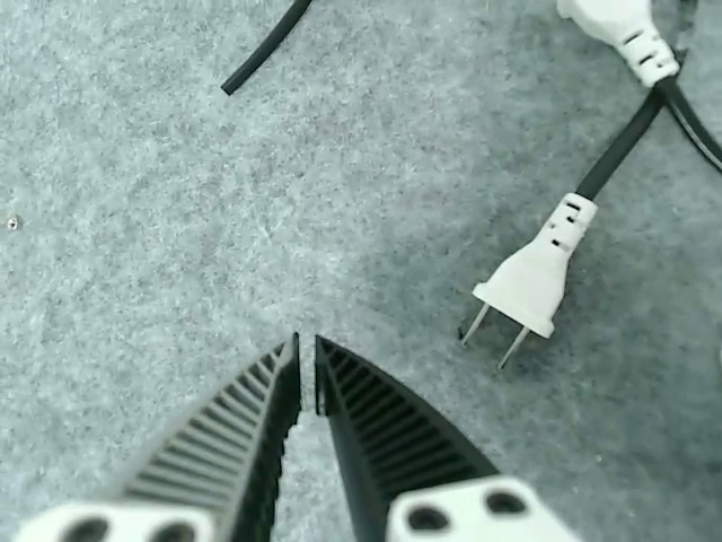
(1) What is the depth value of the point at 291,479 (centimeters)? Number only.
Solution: 15.6
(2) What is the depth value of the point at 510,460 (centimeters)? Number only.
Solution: 13.9
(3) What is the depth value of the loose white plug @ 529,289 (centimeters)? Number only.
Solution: 13.1
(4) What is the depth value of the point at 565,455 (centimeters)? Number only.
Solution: 13.6
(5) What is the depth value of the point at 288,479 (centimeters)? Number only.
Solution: 15.6
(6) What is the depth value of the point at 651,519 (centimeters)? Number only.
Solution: 12.9
